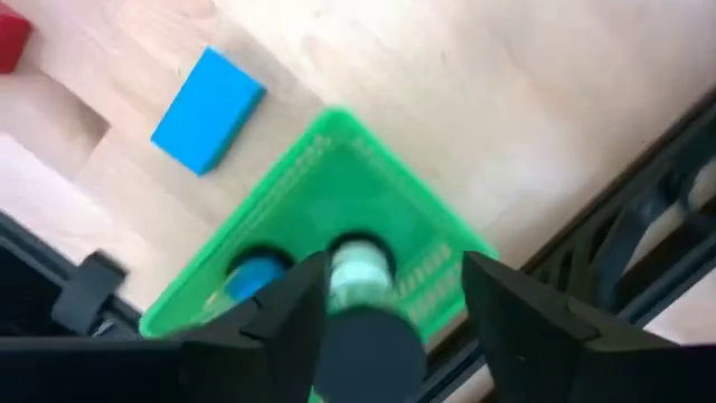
How far are you from the green tray located at <335, 168>? Measure from the fingertips. A rough figure will do.
approximately 13 cm

